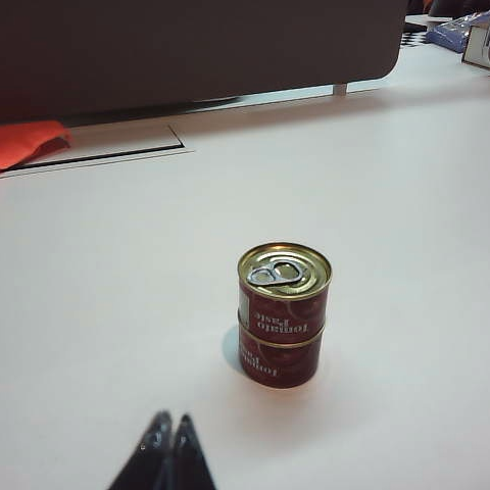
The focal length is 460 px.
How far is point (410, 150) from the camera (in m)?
0.603
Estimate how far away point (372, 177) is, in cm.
53.7
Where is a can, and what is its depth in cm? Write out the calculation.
Position in the image: (284, 276)
Endpoints: (284, 243), (284, 343)
Size in the image = 343 − 243 = 100 px
Real size ≈ 5.8 cm
Depth = focal length × real size ÷ size in the image = 460 × 5.8 ÷ 100 = 26.7 cm
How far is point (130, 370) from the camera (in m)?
0.303
